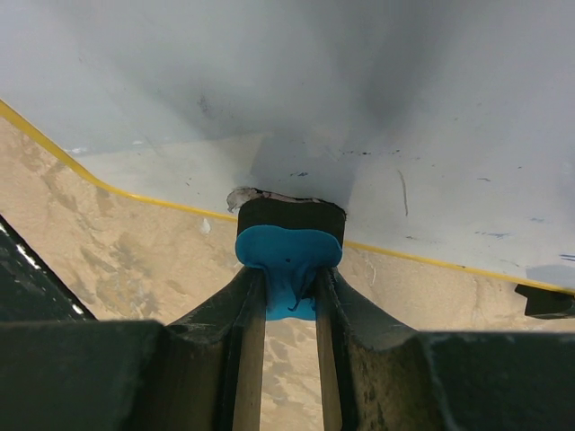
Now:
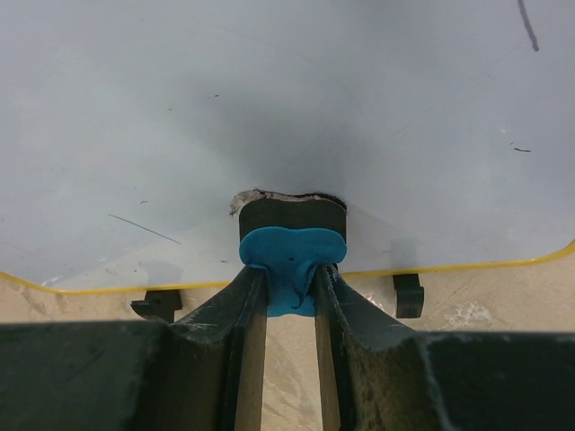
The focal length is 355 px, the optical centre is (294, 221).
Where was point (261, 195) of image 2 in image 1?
moved
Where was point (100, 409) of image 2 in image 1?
on the gripper
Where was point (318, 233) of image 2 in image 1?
moved
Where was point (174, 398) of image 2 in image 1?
on the gripper
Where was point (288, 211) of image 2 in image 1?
moved
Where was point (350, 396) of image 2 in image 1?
on the gripper
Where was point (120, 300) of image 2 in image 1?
[197, 218]
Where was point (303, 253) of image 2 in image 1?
moved
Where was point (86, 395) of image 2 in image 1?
on the gripper
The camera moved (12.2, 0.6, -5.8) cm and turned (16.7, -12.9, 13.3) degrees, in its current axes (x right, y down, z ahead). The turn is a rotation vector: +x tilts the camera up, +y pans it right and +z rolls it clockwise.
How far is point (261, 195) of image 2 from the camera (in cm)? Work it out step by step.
Match in image 1: it moved, so can't triangulate
Depth by eye ≈ 12.7 cm
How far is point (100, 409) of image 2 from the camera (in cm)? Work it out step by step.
Match in image 1: it moves with the camera, so can't triangulate
Depth by eye ≈ 2.9 cm
